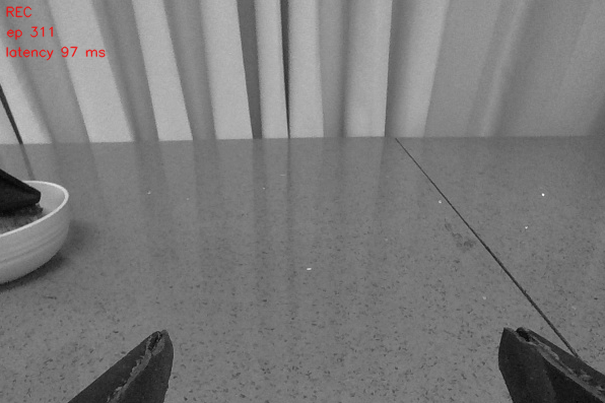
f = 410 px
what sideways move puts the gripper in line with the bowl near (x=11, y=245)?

Lining my fingers up with the bowl near (x=11, y=245) takes a sideways move of 212 millimetres left.

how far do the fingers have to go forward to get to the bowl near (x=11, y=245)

Projected onto the approach axis, the distance from the fingertips to the bowl near (x=11, y=245) comes to 178 millimetres.

